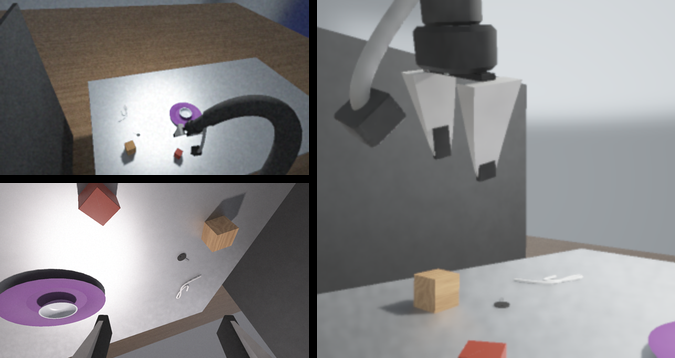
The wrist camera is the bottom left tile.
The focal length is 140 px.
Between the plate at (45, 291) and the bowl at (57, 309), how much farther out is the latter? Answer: approximately 6.0 cm
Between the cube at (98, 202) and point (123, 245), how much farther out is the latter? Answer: approximately 11.5 cm
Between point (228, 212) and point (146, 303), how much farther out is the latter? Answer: approximately 22.1 cm
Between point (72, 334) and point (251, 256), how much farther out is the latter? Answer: approximately 22.3 cm
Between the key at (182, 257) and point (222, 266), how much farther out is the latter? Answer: approximately 12.7 cm
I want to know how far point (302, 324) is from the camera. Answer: approximately 61.3 cm
